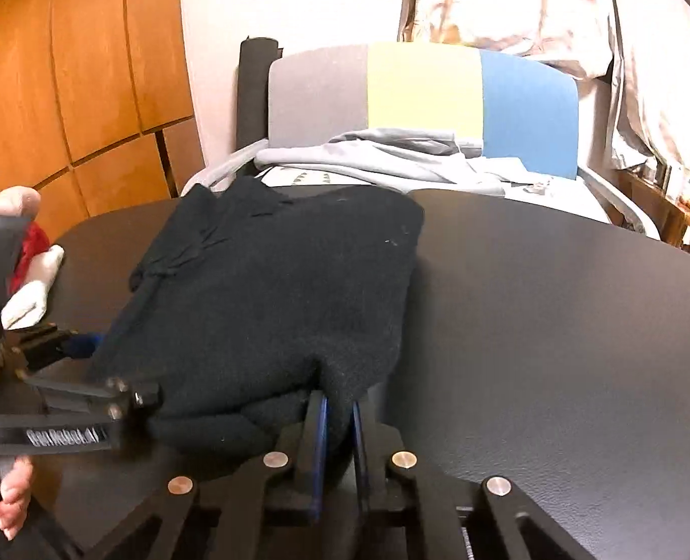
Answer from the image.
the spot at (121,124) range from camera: 34 in.
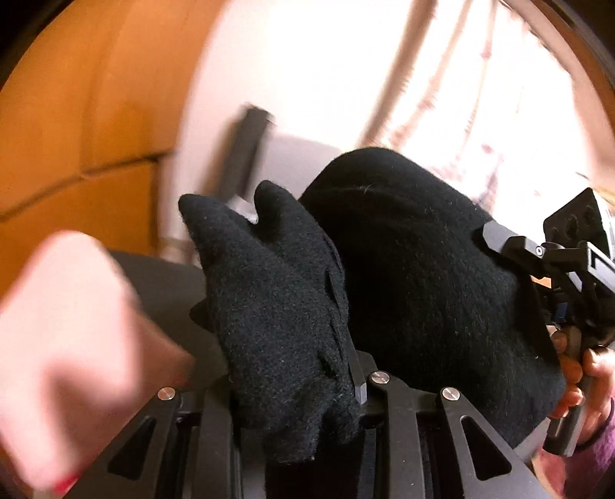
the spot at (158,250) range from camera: 45 in.
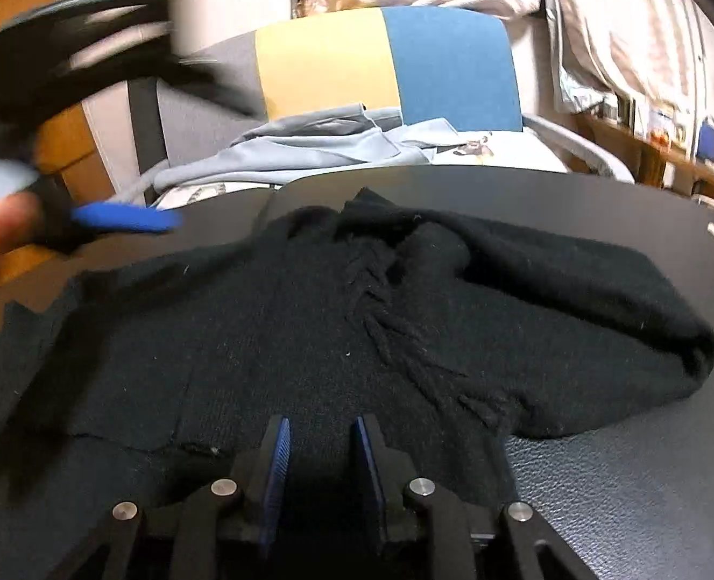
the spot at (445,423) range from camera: 4 in.
